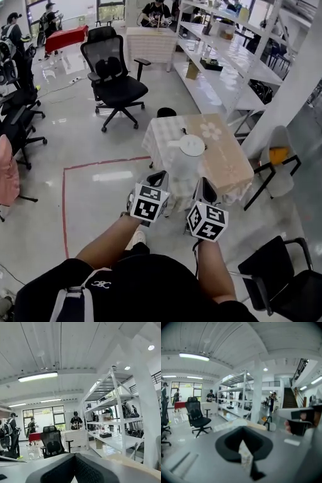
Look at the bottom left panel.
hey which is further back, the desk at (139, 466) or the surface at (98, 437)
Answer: surface at (98, 437)
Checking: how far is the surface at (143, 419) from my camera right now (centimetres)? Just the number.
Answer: 108
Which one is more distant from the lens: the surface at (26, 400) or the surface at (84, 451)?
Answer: surface at (26, 400)
